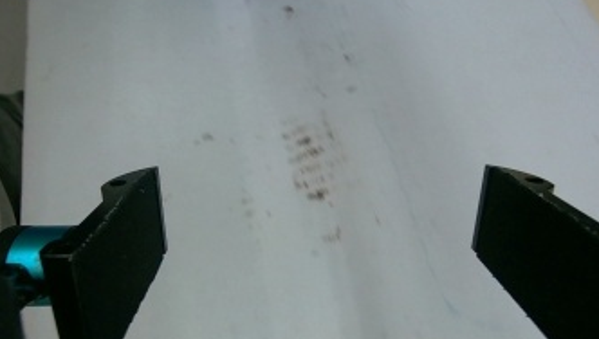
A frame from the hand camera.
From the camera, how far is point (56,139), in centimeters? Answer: Approx. 33.0 centimeters.
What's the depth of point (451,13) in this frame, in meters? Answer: Approx. 0.351 meters.
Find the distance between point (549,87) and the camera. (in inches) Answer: Approx. 12.6 inches.
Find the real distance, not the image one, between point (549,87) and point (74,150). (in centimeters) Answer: Approx. 39.5 centimeters.
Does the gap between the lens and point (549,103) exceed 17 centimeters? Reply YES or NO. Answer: YES.
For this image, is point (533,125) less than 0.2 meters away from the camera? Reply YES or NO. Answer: NO.
